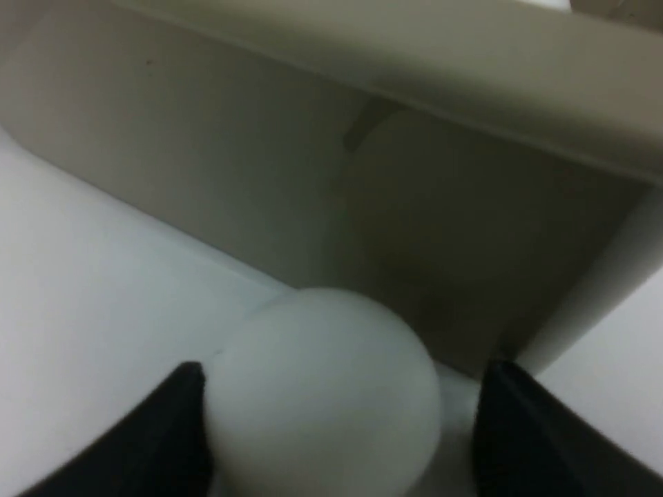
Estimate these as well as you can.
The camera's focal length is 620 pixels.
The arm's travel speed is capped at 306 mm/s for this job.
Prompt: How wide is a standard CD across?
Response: A standard CD is 12 centimetres across.

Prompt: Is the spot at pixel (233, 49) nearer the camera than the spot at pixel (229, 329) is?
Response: Yep

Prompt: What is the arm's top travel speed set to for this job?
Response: The arm's travel speed is capped at 306 mm/s.

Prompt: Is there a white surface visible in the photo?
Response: Yes, a white surface can be seen.

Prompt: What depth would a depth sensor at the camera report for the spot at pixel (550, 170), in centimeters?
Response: Approx. 7.0 cm

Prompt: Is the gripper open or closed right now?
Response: The gripper looks open, with its two dark fingers spread apart.

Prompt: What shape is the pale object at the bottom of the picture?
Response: It looks round, like a ball.

